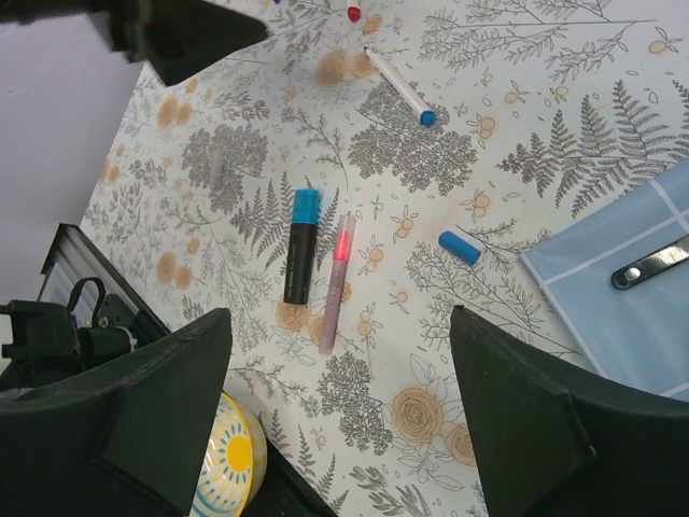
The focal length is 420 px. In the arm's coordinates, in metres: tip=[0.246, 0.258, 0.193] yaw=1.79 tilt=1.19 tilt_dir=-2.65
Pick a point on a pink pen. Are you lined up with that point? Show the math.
Pink pen: at (346, 232)
Where the gripper would land if lowered straight down: (488, 340)
Gap right in the image ≈ -0.109 m
Gap up in the image ≈ 0.094 m
Image right, in the arm's axes = (cos(yaw), sin(yaw)) = (cos(1.79), sin(1.79)) = (-0.217, 0.976)
Image up, in the arm's axes = (-sin(yaw), cos(yaw)) = (-0.976, -0.217)
Move = gap right × image right + gap up × image up = -0.109 × (-0.217, 0.976) + 0.094 × (-0.976, -0.217) = (-0.068, -0.127) m
Goal = tip + move = (0.246, 0.258) + (-0.068, -0.127) = (0.178, 0.131) m
Distance to move = √((-0.068)² + (-0.127)²) = 0.144 m
Lined up (within 0.02 m)? 0.144 ≥ 0.02, so no
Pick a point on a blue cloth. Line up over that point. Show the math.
Blue cloth: at (632, 331)
Where the gripper would land if lowered straight down: (488, 340)
Gap right in the image ≈ 0.086 m
Gap up in the image ≈ 0.002 m
Image right, in the arm's axes = (cos(yaw), sin(yaw)) = (cos(1.79), sin(1.79)) = (-0.217, 0.976)
Image up, in the arm's axes = (-sin(yaw), cos(yaw)) = (-0.976, -0.217)
Move = gap right × image right + gap up × image up = 0.086 × (-0.217, 0.976) + 0.002 × (-0.976, -0.217) = (-0.021, 0.084) m
Goal = tip + move = (0.246, 0.258) + (-0.021, 0.084) = (0.225, 0.342) m
Distance to move = √((-0.021)² + 0.084²) = 0.087 m
Lined up before moving (within 0.02 m)? 0.087 ≥ 0.02, so no
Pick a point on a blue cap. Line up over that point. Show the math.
Blue cap: at (307, 198)
Where the gripper would land if lowered straight down: (488, 340)
Gap right in the image ≈ -0.146 m
Gap up in the image ≈ 0.130 m
Image right, in the arm's axes = (cos(yaw), sin(yaw)) = (cos(1.79), sin(1.79)) = (-0.217, 0.976)
Image up, in the arm's axes = (-sin(yaw), cos(yaw)) = (-0.976, -0.217)
Move = gap right × image right + gap up × image up = -0.146 × (-0.217, 0.976) + 0.130 × (-0.976, -0.217) = (-0.095, -0.171) m
Goal = tip + move = (0.246, 0.258) + (-0.095, -0.171) = (0.151, 0.087) m
Distance to move = √((-0.095)² + (-0.171)²) = 0.196 m
Lined up before moving (within 0.02 m)? 0.196 ≥ 0.02, so no
